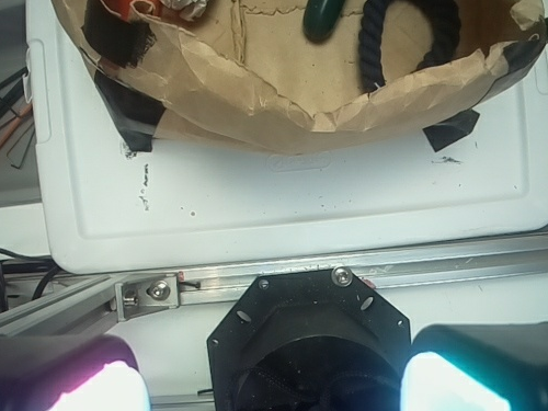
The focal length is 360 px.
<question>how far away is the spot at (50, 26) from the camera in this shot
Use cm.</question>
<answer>27.6</answer>
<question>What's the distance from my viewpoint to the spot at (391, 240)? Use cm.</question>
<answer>28.0</answer>
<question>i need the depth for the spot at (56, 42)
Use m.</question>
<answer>0.275</answer>
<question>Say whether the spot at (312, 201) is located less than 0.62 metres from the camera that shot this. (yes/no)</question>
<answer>Yes</answer>
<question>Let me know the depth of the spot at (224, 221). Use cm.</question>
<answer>27.2</answer>
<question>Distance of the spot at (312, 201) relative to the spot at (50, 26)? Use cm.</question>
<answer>25.0</answer>
